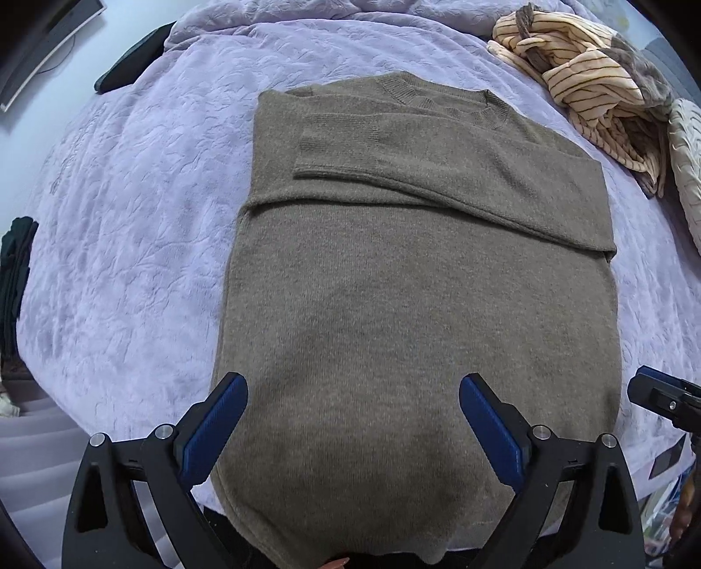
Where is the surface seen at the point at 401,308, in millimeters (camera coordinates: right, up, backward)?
(38, -10, -206)

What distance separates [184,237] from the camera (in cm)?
22.5

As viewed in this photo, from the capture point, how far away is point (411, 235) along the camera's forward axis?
0.22 meters

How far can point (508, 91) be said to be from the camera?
0.28m

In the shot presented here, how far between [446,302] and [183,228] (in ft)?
0.85

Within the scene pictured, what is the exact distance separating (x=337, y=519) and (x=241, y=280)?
215mm

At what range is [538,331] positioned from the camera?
20.1 centimetres

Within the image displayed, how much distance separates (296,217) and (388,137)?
12.8cm

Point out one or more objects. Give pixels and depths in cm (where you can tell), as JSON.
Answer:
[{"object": "olive-brown knitted sweater", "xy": [416, 306], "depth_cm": 20.7}, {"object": "lilac textured bedspread", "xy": [131, 262], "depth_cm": 21.9}, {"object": "striped cream garment", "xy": [582, 83]}]

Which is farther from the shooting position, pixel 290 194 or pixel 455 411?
pixel 290 194

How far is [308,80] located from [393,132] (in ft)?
0.50

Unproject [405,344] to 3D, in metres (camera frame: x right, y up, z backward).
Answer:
(0.040, -0.036, -0.198)

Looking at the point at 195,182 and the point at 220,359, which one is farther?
the point at 195,182

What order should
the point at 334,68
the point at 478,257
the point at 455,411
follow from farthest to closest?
the point at 334,68 > the point at 478,257 > the point at 455,411

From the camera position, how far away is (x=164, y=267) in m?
0.22

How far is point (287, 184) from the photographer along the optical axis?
0.762ft

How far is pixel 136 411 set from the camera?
0.18 meters

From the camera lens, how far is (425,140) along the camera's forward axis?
0.24 m
